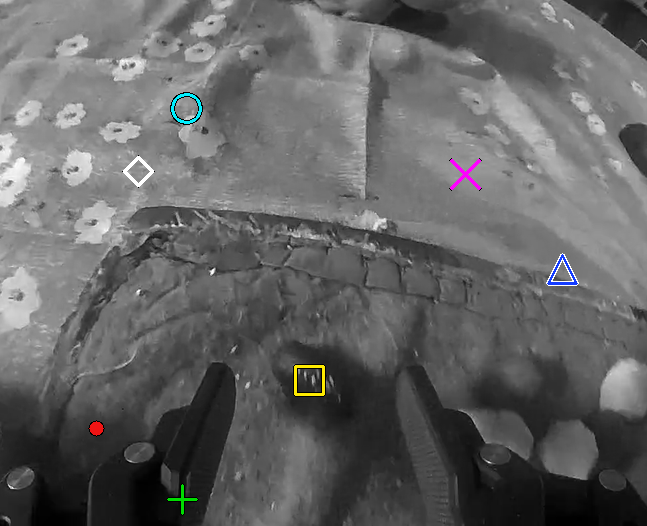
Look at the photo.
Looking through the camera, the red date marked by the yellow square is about 12.9cm away.
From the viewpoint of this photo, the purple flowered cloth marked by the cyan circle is 18.7cm away.
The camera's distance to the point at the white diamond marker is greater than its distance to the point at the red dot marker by 5.1cm.
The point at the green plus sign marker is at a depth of 6.6cm.
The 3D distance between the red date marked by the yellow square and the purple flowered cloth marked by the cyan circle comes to 14.3cm.
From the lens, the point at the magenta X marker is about 20.3cm away.
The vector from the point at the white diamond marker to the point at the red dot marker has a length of 10.9cm.
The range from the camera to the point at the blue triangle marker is 18.9cm.
